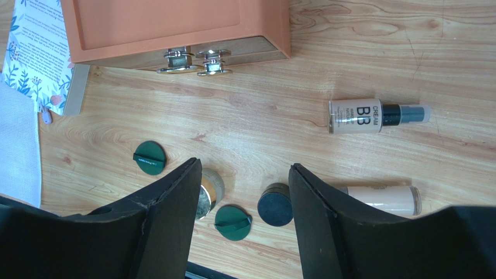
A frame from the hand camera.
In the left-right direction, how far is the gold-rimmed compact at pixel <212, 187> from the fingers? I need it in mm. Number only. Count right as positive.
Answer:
-41
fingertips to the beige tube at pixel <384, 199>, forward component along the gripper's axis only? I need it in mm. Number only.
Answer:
38
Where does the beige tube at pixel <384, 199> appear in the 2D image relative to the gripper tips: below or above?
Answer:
below
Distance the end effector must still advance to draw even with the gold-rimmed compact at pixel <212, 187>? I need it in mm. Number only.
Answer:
73
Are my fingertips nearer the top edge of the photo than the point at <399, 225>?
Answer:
yes
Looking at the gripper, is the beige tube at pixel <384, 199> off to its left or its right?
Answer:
right
